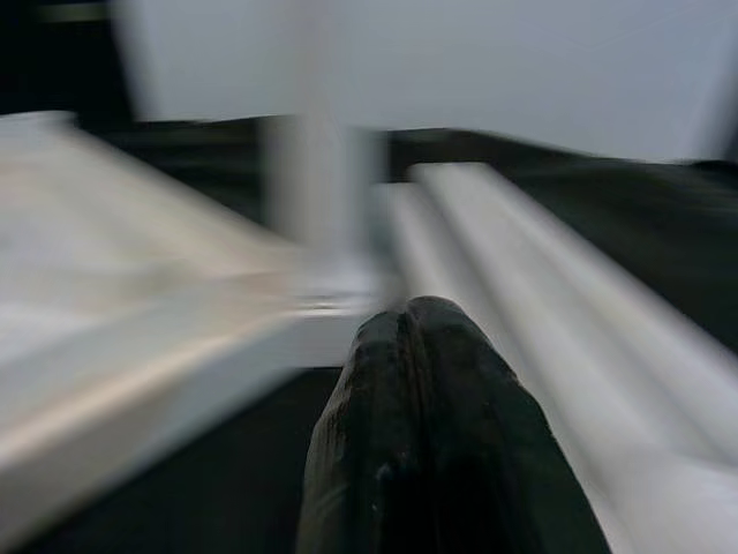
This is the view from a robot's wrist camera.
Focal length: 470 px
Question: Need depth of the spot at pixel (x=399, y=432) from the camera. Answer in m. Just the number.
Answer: 0.060

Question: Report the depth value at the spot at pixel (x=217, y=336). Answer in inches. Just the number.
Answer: 7.5

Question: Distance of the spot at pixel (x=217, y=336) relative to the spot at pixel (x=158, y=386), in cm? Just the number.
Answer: 2.9

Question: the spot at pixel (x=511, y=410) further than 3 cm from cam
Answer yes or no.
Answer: yes

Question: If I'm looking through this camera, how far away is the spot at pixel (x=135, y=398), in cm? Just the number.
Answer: 16.6

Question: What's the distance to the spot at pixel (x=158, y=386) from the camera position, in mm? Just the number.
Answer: 172

